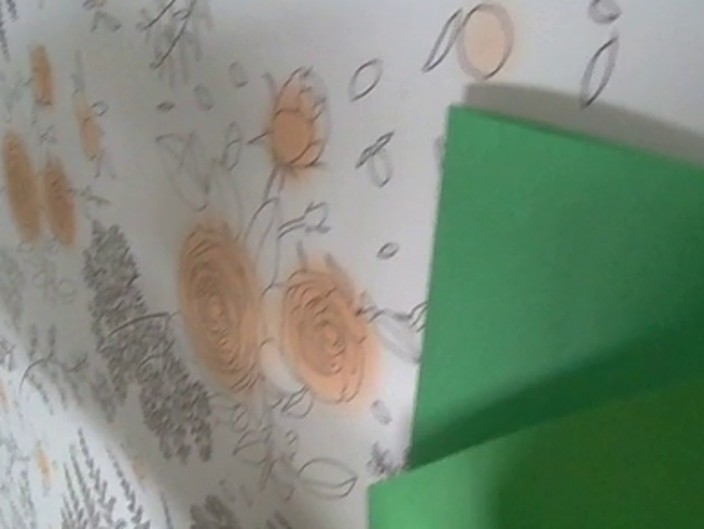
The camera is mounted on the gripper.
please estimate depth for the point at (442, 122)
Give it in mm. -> 104 millimetres
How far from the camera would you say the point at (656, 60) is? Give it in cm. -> 7.6 centimetres
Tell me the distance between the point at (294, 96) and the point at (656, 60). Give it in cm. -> 7.2 centimetres
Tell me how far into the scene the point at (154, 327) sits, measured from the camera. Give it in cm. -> 20.2 centimetres
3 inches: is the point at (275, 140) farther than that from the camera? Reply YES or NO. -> YES
